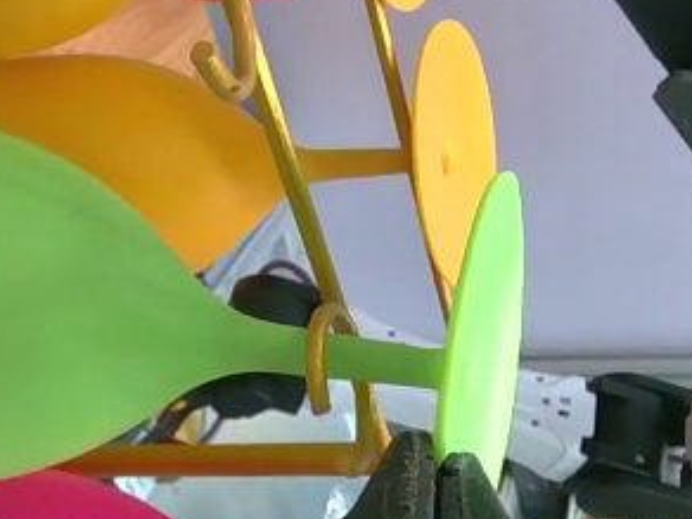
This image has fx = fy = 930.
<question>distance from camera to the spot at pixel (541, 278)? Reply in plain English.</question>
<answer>About 36 in from the camera.</answer>
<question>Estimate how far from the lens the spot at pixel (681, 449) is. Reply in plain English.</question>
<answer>It's 24 in away.</answer>
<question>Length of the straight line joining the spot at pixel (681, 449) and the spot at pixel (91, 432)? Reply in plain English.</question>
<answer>Looks like 20 in.</answer>
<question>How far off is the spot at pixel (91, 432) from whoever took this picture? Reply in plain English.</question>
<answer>Maybe 7 in.</answer>
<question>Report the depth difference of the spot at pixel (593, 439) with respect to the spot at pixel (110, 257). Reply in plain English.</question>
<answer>17 in.</answer>
